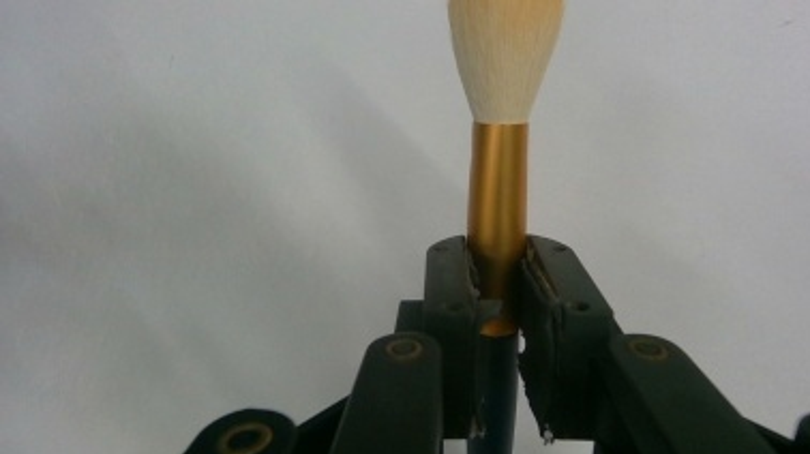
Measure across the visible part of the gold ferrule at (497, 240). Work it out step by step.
Physical span ≈ 4.1 cm
Edges: (497, 125), (497, 335)
Span in pixels = 335 - 125 = 210 px
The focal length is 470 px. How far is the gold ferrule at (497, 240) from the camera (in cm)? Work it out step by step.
Depth = focal length * physical span / span in pixels = 470 * 4.1 / 210 = 9.2 cm
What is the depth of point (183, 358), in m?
0.171
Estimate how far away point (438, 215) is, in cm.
17.8
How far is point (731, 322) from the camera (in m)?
0.163
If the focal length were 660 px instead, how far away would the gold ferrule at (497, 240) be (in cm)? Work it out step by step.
Depth = focal length * physical span / span in pixels = 660 * 4.1 / 210 = 12.9 cm
